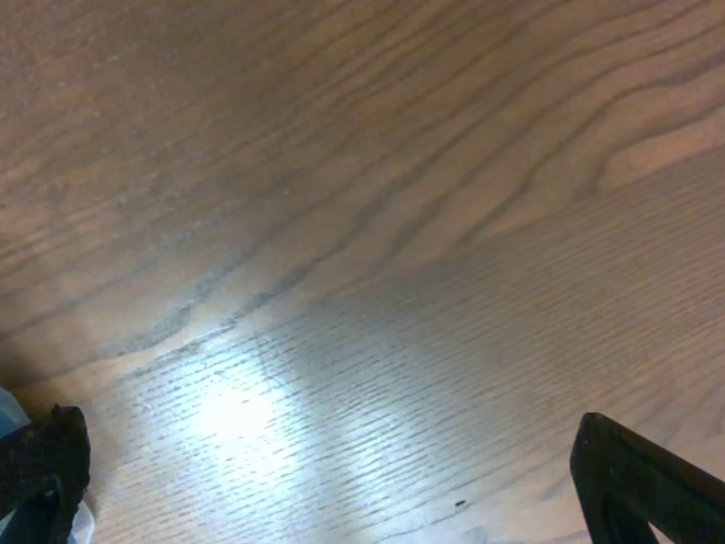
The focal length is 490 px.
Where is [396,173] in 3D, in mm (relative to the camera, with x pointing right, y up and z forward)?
(16, 48, 238)

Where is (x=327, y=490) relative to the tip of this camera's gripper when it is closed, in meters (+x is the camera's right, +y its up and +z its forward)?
(-0.014, -0.094, 0.192)

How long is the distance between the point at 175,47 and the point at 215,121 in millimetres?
35

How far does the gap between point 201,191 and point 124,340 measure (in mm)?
88

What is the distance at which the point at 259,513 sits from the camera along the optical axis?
28.5cm

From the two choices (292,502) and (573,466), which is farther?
(292,502)

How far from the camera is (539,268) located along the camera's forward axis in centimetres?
26.4

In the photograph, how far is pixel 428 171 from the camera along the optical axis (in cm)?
24.0

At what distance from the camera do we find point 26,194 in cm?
21.5

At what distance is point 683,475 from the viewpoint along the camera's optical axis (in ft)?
0.24

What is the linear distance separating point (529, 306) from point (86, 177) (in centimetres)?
23.1

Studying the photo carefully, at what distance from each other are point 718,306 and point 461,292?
0.15 metres

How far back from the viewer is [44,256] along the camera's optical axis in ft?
0.74

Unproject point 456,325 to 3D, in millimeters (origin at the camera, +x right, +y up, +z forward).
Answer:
(50, -29, 267)

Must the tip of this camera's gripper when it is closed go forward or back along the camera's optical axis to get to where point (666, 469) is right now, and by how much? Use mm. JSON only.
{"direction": "back", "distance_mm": 21}

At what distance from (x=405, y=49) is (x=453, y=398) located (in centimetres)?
18.4

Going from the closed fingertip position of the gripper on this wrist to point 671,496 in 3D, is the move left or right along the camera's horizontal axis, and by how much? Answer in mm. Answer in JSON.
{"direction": "right", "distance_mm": 50}

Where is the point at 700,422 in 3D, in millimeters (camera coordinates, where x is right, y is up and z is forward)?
(204, -91, 309)

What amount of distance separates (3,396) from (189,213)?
5.17 inches

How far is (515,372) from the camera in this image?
281 millimetres

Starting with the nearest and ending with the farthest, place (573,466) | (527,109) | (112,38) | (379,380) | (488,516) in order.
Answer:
(573,466) < (112,38) < (527,109) < (379,380) < (488,516)

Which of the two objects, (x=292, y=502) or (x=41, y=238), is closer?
(x=41, y=238)

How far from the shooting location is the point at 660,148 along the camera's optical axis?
0.25 metres

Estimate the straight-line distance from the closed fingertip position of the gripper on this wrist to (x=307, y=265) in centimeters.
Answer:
15.7

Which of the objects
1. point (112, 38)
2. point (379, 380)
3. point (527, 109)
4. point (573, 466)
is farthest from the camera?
point (379, 380)

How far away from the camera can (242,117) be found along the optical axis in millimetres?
220

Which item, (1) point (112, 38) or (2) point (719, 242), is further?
(2) point (719, 242)
